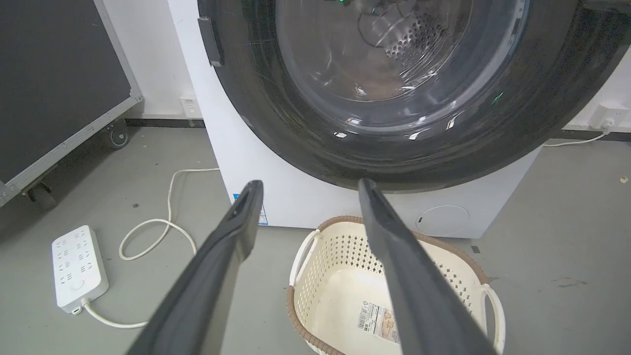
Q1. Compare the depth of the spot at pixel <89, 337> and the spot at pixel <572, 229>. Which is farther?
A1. Of the spot at pixel <89, 337> and the spot at pixel <572, 229>, the one farther from the camera is the spot at pixel <572, 229>.

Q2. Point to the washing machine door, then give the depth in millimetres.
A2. <394, 162>, 405 mm

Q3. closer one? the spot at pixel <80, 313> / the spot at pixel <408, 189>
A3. Of the spot at pixel <80, 313> and the spot at pixel <408, 189>, the one in front from the camera's view is the spot at pixel <408, 189>.

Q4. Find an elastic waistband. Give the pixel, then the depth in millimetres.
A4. I can't find the elastic waistband in this picture.

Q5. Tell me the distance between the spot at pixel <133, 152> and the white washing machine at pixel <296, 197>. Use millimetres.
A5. The spot at pixel <133, 152> and the white washing machine at pixel <296, 197> are 852 mm apart.

